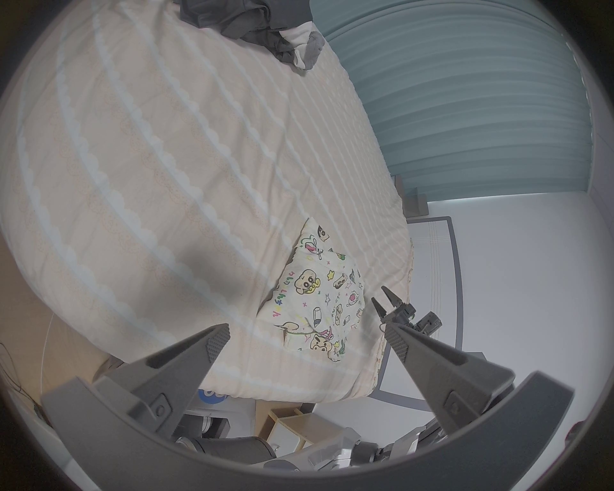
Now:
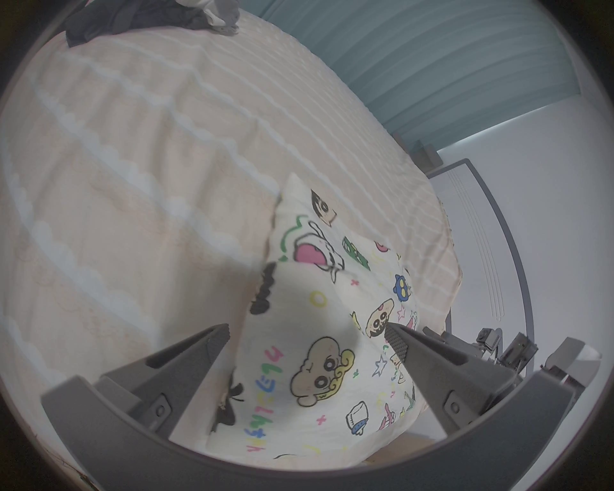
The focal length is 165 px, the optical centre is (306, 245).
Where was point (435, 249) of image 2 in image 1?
[390, 278]
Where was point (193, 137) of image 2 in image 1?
[282, 185]
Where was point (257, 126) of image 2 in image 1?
[308, 181]
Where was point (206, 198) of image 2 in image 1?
[285, 221]
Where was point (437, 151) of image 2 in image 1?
[428, 202]
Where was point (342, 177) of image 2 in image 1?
[341, 217]
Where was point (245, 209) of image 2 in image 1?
[297, 229]
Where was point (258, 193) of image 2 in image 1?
[303, 223]
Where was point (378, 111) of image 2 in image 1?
[390, 154]
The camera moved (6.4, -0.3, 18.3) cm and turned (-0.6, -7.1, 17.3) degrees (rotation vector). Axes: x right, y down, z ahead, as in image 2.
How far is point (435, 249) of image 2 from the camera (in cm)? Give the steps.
Match in image 1: (390, 278)
Lens distortion: too large to triangulate
Depth ≈ 47.6 cm
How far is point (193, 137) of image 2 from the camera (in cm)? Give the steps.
Match in image 1: (282, 185)
Lens distortion: too large to triangulate
Depth ≈ 11.7 cm
